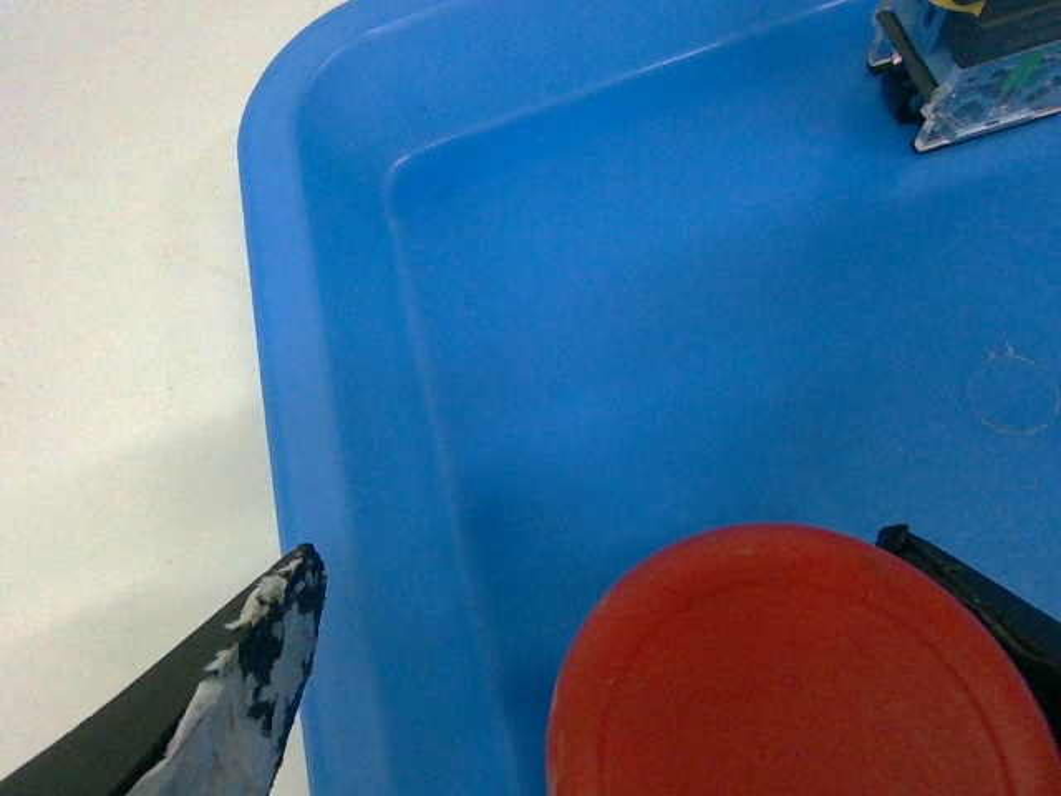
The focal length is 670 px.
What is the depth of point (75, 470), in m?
0.15
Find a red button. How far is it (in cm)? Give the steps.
Position in the image: (768, 659)
Edges: (567, 660), (1008, 660)
Size in pixels = 1008 − 567 = 441 px
Actual size ≈ 4.0 cm
Depth = focal length × actual size / size in pixels = 670 × 4.0 / 441 = 6.1 cm
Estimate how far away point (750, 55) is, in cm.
15.8
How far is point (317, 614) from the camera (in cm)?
9.7
